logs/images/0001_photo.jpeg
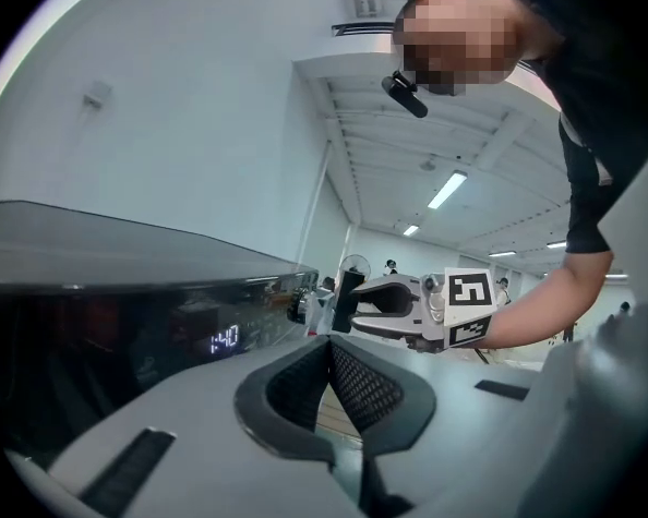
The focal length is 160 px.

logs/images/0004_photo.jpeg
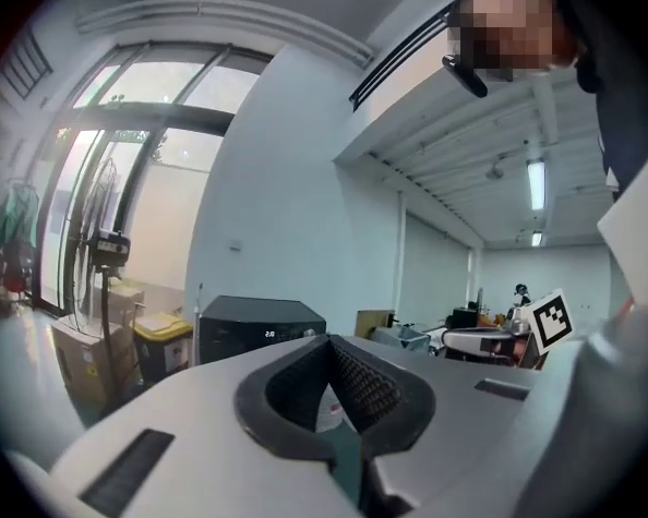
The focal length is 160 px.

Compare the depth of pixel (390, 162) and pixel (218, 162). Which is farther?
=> Pixel (390, 162).
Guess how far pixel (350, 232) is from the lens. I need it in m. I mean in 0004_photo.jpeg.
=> Around 1.85 m.
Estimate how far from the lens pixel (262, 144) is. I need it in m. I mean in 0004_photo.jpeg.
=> Around 1.39 m.
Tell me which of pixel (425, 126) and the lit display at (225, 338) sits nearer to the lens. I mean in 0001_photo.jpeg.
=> The lit display at (225, 338).
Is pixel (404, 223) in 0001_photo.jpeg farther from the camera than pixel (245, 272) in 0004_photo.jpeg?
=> Yes.
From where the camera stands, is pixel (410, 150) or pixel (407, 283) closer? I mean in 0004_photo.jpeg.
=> Pixel (410, 150).
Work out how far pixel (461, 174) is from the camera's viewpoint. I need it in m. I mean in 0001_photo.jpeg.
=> Around 1.55 m.
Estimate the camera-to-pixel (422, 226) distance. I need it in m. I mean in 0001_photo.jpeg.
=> Around 4.65 m.
